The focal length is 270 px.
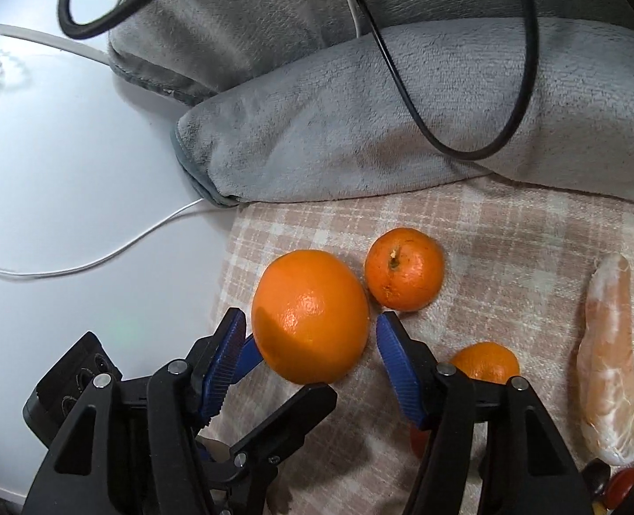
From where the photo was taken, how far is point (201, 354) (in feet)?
0.272

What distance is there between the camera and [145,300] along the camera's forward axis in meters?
0.239

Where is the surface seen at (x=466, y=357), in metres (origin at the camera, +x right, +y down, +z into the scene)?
(0.060, 0.041, 0.092)

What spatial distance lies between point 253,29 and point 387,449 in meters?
0.257

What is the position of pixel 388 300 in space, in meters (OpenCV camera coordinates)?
(0.033, 0.020, 0.119)

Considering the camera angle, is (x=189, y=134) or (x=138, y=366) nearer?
(x=189, y=134)

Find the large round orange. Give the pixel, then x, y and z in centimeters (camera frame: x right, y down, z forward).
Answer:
(311, 317), at (-0.2, 2.6, 11.5)

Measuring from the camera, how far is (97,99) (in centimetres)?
15.7

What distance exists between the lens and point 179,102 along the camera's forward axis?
0.710 ft

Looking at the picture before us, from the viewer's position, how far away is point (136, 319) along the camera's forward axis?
0.765 ft

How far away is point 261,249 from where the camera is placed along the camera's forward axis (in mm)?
231

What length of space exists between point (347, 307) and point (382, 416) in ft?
0.233

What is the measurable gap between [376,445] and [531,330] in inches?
4.04

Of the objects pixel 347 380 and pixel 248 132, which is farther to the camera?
pixel 248 132

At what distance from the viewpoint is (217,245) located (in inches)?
11.43

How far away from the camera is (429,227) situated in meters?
0.135

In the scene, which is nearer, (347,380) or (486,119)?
(486,119)

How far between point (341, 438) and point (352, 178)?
160mm
